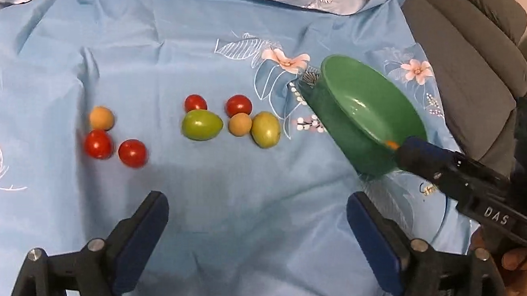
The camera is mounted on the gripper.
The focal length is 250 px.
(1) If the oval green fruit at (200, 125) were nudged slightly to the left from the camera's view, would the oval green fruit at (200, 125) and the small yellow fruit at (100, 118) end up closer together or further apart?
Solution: closer together
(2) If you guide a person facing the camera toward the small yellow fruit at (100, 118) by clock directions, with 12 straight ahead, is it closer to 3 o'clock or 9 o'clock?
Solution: 3 o'clock
